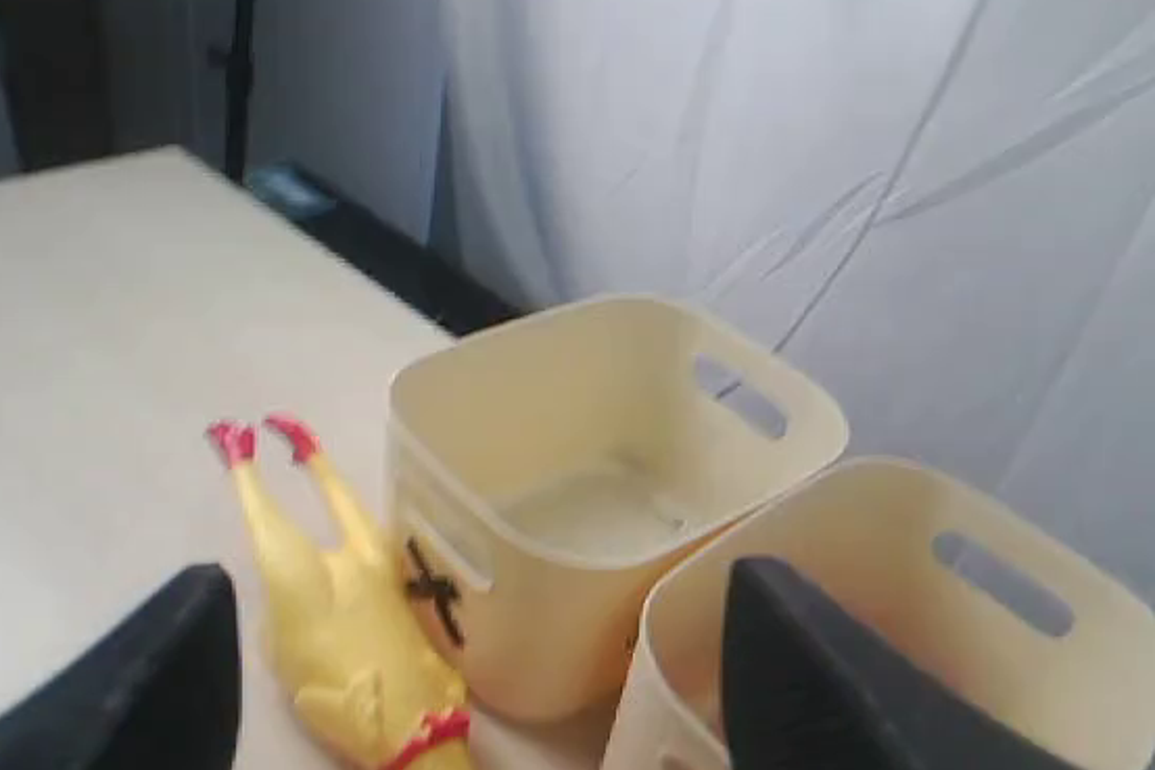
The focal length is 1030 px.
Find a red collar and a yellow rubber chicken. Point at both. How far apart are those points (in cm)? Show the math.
Red collar: pixel (441, 727), depth ≈ 47.6 cm
Yellow rubber chicken: pixel (368, 683), depth ≈ 47.8 cm
Offset in the image plane ≈ 3.9 cm
Depth offset = 47.8 - 47.6 = 0.2 cm
Straight-line distance = √(offset in the image plane² + depth offset²) = √(3.9² + 0.2²) = 3.9 cm
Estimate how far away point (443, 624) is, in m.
0.55
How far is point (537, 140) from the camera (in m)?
0.97
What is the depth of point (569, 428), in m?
0.71
